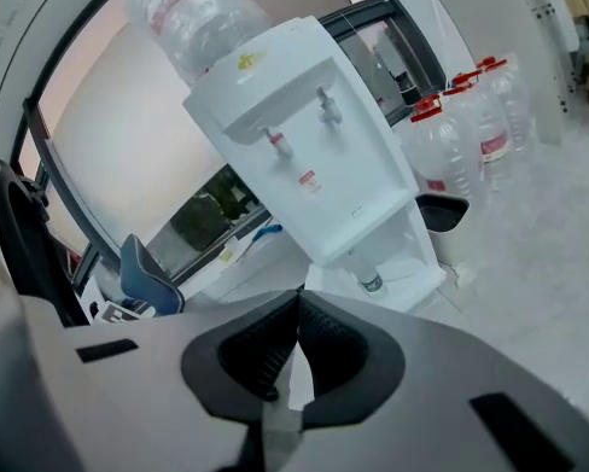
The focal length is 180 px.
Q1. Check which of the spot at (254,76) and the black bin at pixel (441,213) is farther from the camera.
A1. The black bin at pixel (441,213) sits farther back.

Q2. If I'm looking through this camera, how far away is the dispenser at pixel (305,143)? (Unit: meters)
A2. About 0.320 meters from the camera.

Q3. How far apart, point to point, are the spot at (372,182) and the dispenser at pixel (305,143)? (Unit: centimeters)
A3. Around 17.1 centimeters, point to point.

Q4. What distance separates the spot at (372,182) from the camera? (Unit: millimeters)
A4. Roughly 367 millimeters.

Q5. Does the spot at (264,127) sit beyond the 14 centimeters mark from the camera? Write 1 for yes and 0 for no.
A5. 1

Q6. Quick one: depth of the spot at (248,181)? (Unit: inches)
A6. 12.3 inches, roughly.

